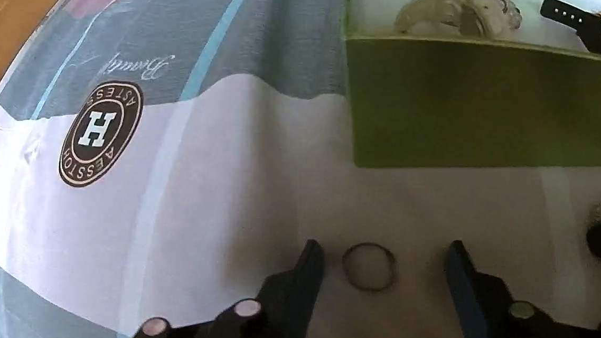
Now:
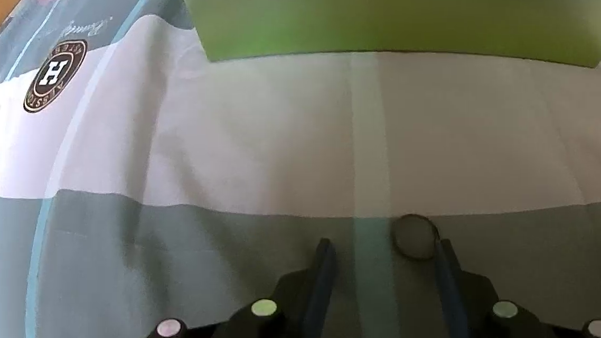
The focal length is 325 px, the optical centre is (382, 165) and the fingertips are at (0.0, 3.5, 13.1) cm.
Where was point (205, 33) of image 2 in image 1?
[362, 133]
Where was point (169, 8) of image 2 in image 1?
[269, 63]
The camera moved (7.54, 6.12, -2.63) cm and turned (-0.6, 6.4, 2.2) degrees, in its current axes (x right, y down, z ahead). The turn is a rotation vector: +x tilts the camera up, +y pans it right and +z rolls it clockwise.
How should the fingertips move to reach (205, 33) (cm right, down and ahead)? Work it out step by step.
Same point in image 1: (362, 133)
Lens distortion: too large to triangulate
Depth by eye ≈ 15.0 cm
Right of the camera ≈ -9.8 cm
Down from the camera ≈ -7.3 cm
From the fingertips = (right, down, depth) − fingertips = (-9.8, -7.3, 15.0) − (0.0, 3.5, 13.1) = (-9.8, -10.8, 1.9) cm
Is that point where the fingertips would close? no
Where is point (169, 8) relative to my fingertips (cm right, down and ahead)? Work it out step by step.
Same point in image 1: (269, 63)
Lens distortion: too large to triangulate
Depth by eye ≈ 18.5 cm
Right of the camera ≈ -16.0 cm
Down from the camera ≈ -11.8 cm
From the fingertips = (right, down, depth) − fingertips = (-16.0, -11.8, 18.5) − (0.0, 3.5, 13.1) = (-16.0, -15.3, 5.4) cm
Is that point where the fingertips would close? no
